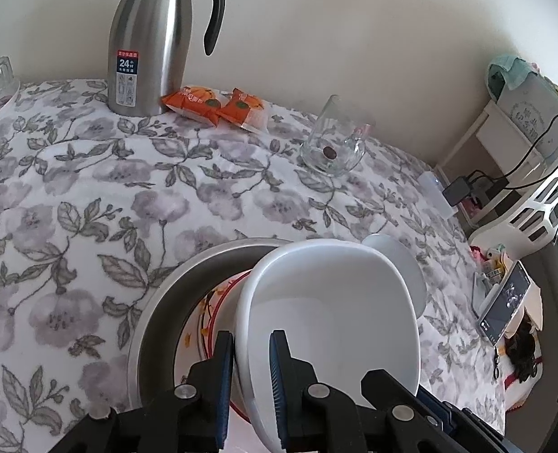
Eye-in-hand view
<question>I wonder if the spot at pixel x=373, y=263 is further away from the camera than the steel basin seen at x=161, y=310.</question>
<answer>No.</answer>
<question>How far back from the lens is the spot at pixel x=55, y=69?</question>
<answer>That's 37.4 centimeters.</answer>
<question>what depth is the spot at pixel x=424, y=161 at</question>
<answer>The spot at pixel x=424, y=161 sits about 71.7 centimeters away.</answer>
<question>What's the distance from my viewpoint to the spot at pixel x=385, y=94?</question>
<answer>The camera is 56.2 centimeters from the spot at pixel x=385, y=94.</answer>
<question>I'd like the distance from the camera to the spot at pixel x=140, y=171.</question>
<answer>Looks like 31.6 centimeters.</answer>
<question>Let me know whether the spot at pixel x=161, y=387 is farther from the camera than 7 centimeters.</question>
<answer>Yes.</answer>
